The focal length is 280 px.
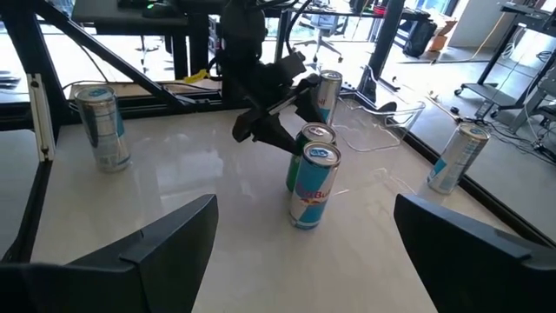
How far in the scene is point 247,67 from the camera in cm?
43.3

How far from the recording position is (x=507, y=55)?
3454 millimetres

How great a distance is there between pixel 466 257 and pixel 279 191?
434 mm

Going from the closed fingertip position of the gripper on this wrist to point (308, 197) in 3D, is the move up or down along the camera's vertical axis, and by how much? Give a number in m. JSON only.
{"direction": "down", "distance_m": 0.038}

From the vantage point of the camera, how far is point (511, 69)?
136.74 inches

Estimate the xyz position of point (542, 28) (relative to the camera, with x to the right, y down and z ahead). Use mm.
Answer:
(2588, -1287, 2789)

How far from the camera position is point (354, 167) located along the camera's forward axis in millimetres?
587

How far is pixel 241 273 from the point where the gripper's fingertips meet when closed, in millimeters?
301

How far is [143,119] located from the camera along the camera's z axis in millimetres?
612

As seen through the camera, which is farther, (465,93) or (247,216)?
(465,93)

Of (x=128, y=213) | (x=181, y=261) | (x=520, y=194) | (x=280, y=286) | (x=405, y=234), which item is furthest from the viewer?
(x=520, y=194)

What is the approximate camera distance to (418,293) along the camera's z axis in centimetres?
38.6

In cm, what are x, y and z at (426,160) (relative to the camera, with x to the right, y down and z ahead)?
(33.0, 0.7, 64.7)

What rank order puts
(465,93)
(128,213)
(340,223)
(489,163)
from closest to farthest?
(128,213)
(340,223)
(489,163)
(465,93)

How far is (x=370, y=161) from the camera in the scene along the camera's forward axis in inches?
24.23

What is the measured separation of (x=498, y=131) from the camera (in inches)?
114.49

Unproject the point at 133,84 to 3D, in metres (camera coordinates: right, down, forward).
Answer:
(-0.372, -0.180, 0.696)

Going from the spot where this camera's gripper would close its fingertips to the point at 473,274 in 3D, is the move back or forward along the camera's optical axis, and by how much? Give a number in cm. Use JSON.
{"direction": "back", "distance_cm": 4.1}

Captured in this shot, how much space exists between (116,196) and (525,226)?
0.705 meters

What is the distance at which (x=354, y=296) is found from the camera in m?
0.368

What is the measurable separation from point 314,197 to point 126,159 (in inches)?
13.00

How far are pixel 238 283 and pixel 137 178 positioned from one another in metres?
0.255

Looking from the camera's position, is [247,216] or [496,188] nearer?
[247,216]

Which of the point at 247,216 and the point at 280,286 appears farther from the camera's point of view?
the point at 247,216

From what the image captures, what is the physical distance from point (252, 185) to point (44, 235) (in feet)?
0.980

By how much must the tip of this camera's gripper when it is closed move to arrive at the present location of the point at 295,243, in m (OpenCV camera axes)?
(0.009, 0.109, 0.312)

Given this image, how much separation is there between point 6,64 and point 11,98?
2.005 meters
